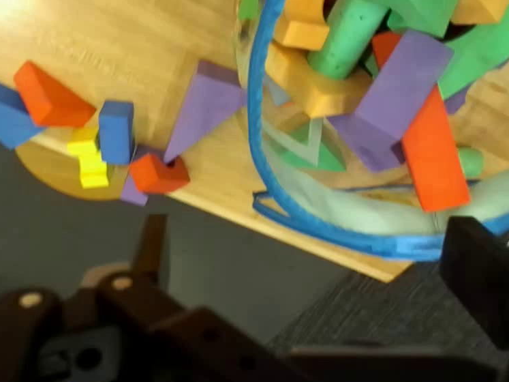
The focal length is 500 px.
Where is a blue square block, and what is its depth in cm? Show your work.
Location: (116, 112)
Endpoints: (116, 101), (116, 164)
Size in pixels = 164 − 101 = 63 px
True size ≈ 7.8 cm
Distance from the camera = focal length × true size ÷ size in pixels = 500 × 7.8 ÷ 63 = 61.9 cm
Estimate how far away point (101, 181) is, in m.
0.659
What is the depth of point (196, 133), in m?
0.599
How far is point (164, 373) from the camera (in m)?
0.092
